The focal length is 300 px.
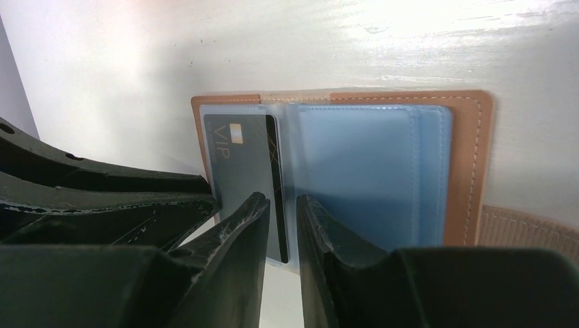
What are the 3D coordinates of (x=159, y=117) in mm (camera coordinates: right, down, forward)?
(-100, -36, 229)

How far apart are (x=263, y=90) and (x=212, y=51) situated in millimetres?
44

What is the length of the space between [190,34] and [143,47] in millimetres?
61

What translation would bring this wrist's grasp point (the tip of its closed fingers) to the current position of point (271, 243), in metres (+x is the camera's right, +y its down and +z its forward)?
(-0.007, 0.030, 0.026)

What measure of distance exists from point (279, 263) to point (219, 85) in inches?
4.53

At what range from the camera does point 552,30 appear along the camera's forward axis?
0.083 metres

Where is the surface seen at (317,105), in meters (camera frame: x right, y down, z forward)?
(0.013, -0.026, 0.133)

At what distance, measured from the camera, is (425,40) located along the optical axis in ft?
0.338

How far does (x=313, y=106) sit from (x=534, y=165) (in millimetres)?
82

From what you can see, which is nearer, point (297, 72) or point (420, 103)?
point (420, 103)

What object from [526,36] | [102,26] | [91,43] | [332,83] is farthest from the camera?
[91,43]

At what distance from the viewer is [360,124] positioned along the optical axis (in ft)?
0.394

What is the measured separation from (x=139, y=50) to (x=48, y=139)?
0.363 m

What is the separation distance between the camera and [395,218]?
124 millimetres

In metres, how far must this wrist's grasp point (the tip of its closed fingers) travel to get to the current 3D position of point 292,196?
0.008

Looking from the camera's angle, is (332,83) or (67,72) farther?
(67,72)

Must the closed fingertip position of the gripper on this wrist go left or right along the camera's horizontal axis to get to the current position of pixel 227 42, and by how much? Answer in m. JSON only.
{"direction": "left", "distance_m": 0.030}

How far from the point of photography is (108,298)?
1.20 inches

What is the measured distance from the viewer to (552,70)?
85 mm

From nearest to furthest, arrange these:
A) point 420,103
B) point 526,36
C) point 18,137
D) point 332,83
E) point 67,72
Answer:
point 526,36, point 420,103, point 332,83, point 18,137, point 67,72

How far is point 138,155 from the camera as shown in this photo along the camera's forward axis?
10.71 inches

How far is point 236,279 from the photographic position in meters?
0.072

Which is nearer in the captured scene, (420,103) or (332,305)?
(332,305)

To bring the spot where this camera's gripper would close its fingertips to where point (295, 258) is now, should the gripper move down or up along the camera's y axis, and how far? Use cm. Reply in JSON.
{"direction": "down", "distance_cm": 3.8}

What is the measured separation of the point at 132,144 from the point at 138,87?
0.063m

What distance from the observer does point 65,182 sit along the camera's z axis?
159mm

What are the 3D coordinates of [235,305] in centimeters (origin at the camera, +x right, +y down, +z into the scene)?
(-1.3, 3.6, 7.3)
